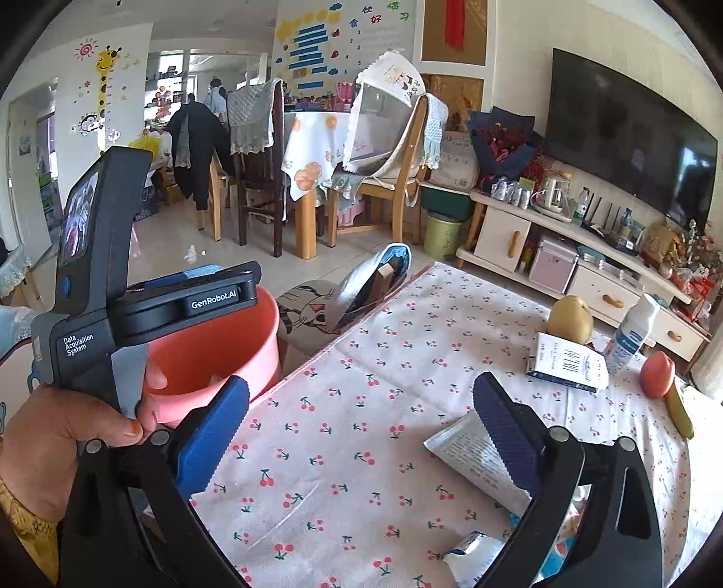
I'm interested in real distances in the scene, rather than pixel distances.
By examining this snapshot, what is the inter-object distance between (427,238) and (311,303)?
1086 millimetres

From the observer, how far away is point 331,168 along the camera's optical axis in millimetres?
1196

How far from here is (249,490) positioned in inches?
6.89

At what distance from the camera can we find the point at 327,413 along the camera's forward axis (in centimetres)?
25.2

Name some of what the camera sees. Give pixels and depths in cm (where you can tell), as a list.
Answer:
- wall poster (343, 40)
- white box (566, 362): 28.0 cm

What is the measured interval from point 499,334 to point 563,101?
1.487 meters

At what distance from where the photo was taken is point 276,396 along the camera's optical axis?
0.260 m

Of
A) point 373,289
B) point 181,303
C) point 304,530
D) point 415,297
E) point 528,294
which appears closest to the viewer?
point 181,303

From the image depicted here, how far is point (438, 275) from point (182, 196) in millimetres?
3180

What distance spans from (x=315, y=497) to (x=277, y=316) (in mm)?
183

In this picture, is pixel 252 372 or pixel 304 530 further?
pixel 252 372

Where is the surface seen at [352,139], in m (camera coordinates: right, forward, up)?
(-0.047, 1.067, 0.693)

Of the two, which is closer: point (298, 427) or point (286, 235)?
point (298, 427)

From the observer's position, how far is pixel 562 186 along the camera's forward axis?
3.492ft

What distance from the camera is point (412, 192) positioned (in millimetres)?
1450

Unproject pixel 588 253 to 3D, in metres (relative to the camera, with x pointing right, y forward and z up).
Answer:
(1.129, 1.045, 0.233)

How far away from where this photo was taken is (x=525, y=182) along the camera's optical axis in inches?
46.68

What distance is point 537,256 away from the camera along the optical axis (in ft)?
3.786
